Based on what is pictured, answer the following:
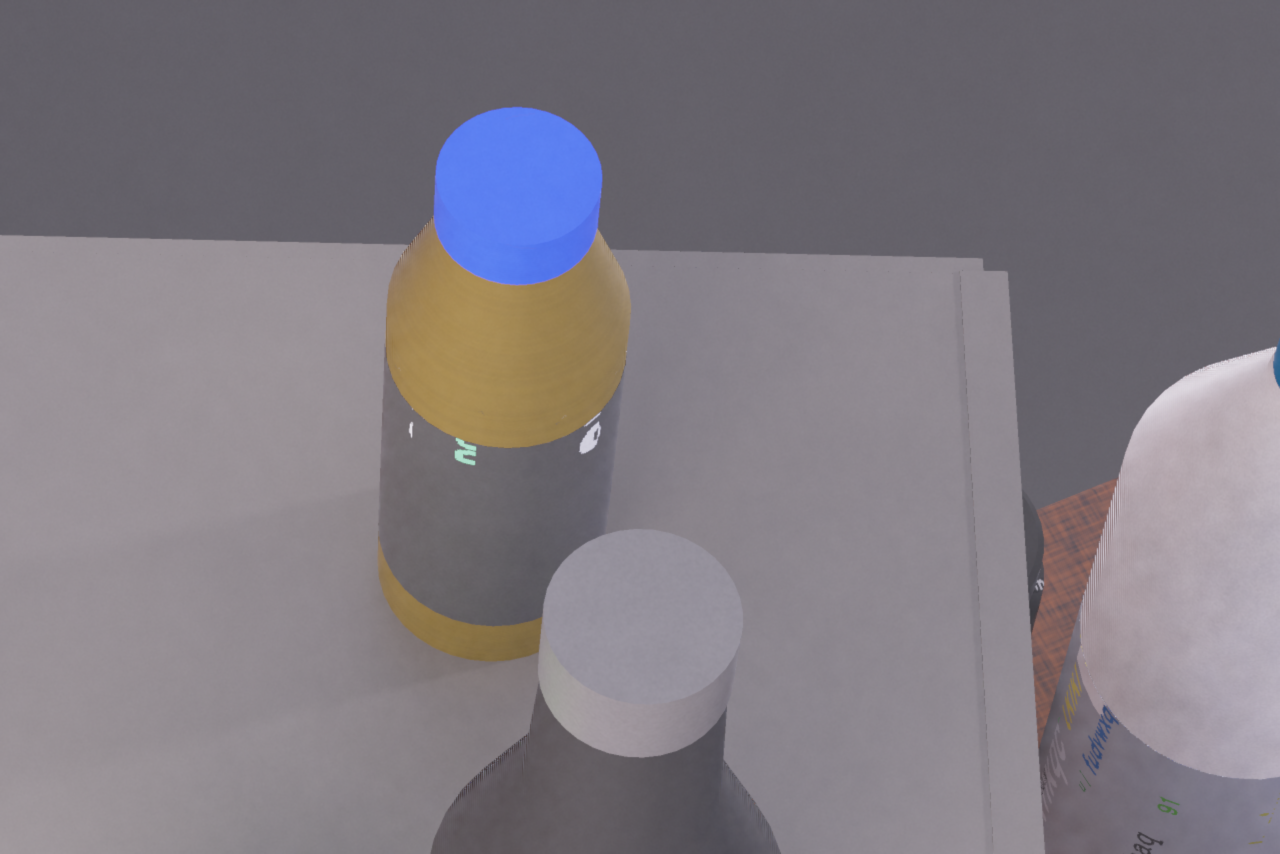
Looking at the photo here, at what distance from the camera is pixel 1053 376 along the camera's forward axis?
7.497 ft

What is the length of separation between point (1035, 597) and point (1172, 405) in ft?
0.383

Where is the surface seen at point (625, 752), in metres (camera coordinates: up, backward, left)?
(-0.049, -0.728, 0.002)

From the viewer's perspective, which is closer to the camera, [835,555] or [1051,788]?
[835,555]

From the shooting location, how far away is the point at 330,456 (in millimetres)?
1002

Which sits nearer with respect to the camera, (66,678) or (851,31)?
(66,678)

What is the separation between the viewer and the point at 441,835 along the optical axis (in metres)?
0.800

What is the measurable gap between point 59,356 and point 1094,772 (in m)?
0.439

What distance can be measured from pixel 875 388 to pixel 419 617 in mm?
114

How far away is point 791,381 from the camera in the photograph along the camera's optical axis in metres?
1.018

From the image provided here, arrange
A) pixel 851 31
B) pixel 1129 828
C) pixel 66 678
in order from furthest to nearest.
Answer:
pixel 851 31
pixel 1129 828
pixel 66 678

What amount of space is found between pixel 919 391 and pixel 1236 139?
137.1cm

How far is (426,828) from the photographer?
3.144 feet

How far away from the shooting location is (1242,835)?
1346mm

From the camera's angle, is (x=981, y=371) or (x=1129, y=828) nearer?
(x=981, y=371)

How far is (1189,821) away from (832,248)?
3.263 feet

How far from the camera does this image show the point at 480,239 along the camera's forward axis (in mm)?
864

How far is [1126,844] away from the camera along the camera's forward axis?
1.367 meters

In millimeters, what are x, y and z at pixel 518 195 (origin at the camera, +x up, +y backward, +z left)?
(42, -868, 22)

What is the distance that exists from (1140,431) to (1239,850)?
14.6cm

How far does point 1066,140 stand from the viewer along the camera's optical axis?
2.357 metres

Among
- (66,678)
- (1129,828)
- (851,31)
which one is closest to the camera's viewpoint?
(66,678)

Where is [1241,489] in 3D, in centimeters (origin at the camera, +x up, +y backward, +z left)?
(-1.6, -123.5, -15.4)
